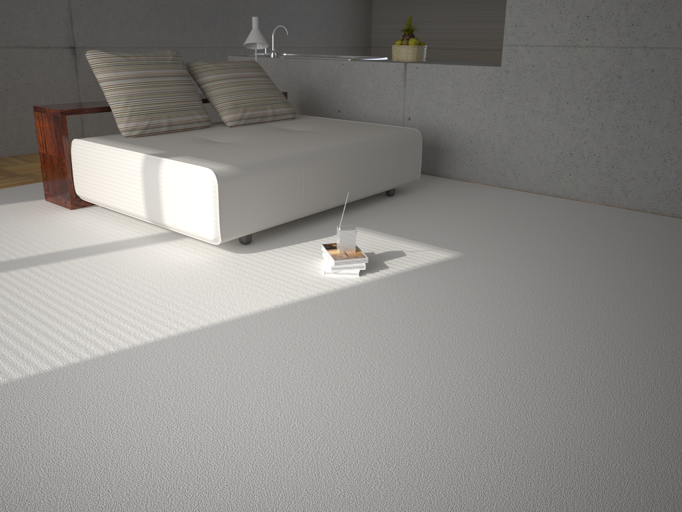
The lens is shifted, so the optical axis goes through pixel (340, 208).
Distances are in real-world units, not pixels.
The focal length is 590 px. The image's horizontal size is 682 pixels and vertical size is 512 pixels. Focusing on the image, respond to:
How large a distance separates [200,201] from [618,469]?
2379 mm

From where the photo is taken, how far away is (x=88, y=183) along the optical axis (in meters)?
4.07

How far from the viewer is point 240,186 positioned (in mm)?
3345

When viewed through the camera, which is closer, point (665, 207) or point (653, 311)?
point (653, 311)

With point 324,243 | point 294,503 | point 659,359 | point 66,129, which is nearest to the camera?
point 294,503

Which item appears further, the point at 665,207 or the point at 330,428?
the point at 665,207

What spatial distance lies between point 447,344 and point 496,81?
3.11m

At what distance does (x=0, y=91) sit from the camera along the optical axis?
595cm

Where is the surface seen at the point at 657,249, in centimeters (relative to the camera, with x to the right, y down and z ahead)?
(194, 25, 362)

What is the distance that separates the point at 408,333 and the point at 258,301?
2.46 ft

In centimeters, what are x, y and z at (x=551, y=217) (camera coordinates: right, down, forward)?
(152, 6, 426)

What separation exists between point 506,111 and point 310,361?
3.36m

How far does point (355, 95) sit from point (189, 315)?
146 inches

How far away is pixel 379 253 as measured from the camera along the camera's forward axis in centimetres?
348

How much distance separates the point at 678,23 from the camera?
4.04 m

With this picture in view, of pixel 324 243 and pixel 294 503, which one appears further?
pixel 324 243

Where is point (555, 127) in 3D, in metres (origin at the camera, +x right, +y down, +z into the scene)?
(1.72, -0.65, 4.72)

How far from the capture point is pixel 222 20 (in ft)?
26.0

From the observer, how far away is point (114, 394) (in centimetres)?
207

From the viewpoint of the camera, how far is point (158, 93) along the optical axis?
4347mm

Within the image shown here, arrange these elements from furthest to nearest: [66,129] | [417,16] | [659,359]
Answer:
[417,16]
[66,129]
[659,359]

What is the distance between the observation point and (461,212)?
434 centimetres

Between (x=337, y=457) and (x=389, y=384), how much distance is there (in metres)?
0.44
